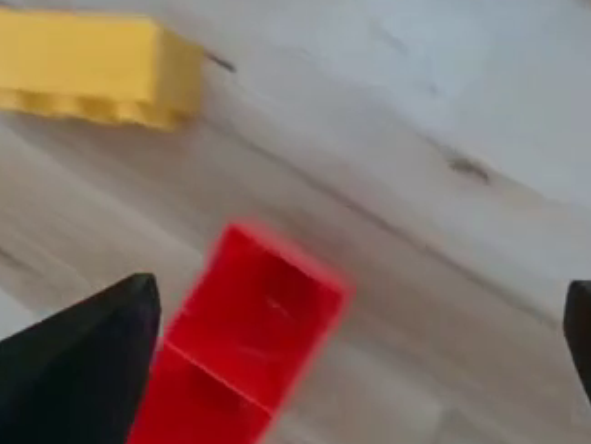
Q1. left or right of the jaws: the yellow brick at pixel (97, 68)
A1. Left.

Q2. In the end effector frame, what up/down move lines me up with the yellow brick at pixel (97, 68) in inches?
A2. Up by 1.4 inches.

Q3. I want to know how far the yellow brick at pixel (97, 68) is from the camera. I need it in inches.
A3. 5.6 inches.

